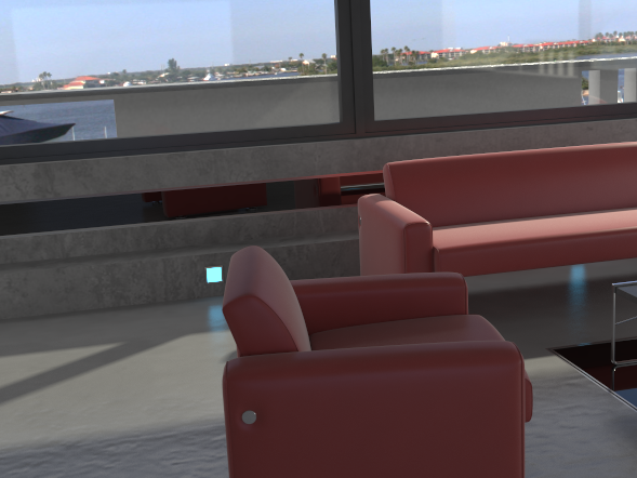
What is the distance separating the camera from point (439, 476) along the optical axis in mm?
3317

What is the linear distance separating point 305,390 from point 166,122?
12.9 ft

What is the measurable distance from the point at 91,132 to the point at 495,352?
420 centimetres

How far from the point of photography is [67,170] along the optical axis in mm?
6560

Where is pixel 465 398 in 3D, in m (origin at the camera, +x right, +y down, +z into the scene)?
(0.50, 0.54, 3.26)

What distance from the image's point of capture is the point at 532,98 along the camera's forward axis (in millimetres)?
7360

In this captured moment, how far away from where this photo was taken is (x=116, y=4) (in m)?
6.56

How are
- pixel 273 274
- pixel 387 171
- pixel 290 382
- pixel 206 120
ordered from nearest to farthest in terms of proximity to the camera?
pixel 290 382 → pixel 273 274 → pixel 387 171 → pixel 206 120

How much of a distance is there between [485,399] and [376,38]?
167 inches

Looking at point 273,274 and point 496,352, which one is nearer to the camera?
point 496,352

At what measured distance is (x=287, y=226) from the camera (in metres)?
6.98

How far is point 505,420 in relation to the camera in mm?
3286

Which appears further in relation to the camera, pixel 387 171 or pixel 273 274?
pixel 387 171

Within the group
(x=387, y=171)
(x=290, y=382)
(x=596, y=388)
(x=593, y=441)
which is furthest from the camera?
(x=387, y=171)

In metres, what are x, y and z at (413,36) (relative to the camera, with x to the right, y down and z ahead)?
(0.70, -1.50, 7.05)

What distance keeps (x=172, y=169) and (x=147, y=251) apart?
60 centimetres

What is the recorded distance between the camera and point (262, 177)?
6865mm

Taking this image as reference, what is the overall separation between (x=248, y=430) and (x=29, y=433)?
5.48ft

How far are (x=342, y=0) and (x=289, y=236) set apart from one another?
173 centimetres

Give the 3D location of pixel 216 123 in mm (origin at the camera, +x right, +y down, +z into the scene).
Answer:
(-725, -823, 6866)

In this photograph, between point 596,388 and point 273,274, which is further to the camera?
point 596,388

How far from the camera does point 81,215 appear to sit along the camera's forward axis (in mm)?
6642

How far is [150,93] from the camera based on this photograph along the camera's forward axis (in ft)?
22.1
